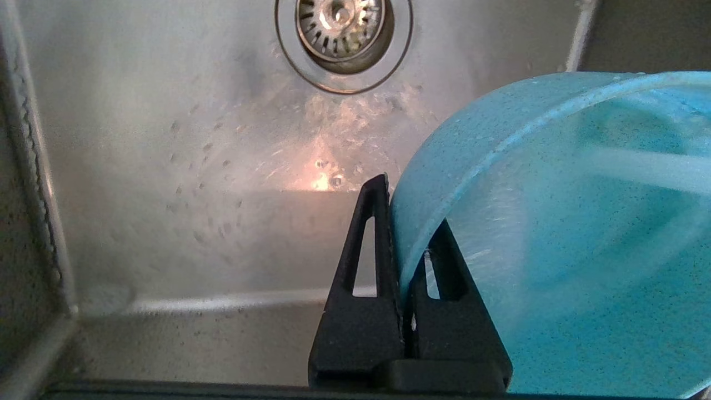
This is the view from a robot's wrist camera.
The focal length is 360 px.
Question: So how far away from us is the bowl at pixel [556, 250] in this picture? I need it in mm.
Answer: 174mm

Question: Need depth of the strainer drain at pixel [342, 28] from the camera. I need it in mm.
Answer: 318mm

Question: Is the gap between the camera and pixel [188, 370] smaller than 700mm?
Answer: Yes

